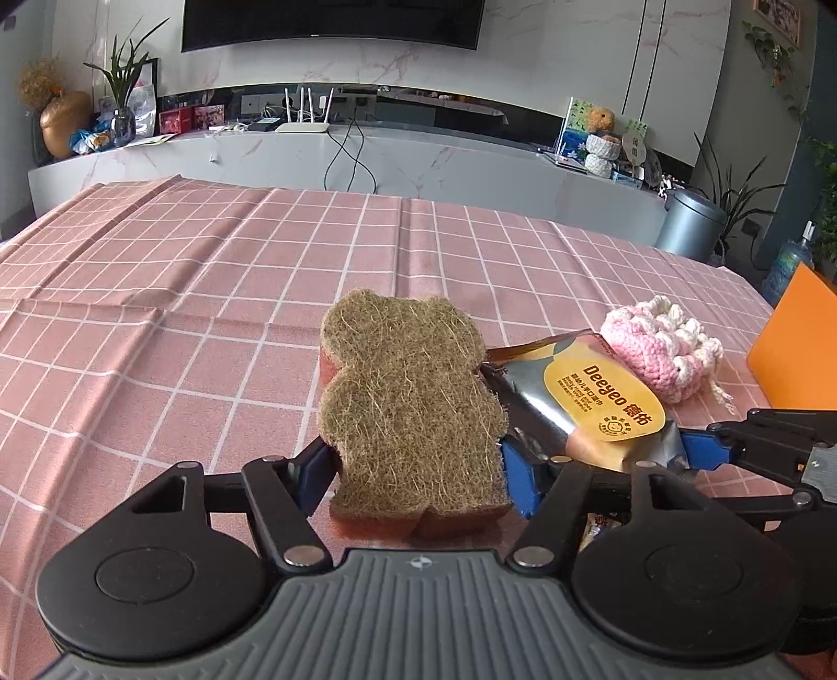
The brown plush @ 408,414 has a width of 6.8 cm.
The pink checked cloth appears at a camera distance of 22.2 cm.
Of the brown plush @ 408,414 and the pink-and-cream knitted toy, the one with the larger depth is the pink-and-cream knitted toy.
